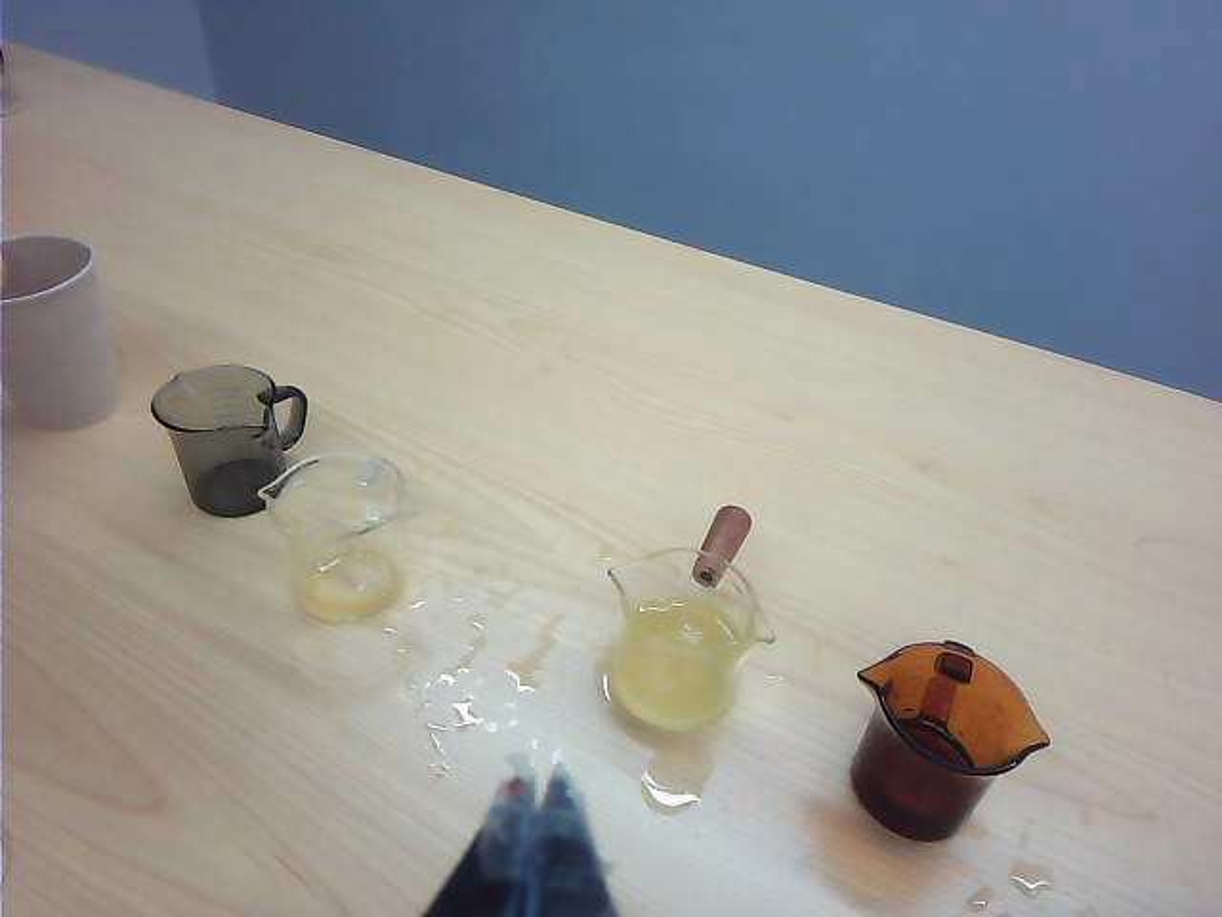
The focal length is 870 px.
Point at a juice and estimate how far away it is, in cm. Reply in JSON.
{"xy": [676, 654], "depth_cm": 38.2}
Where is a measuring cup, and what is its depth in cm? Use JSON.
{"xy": [333, 501], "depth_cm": 48.4}
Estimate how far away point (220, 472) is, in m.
0.447
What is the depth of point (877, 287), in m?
1.817
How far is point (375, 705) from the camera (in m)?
0.387
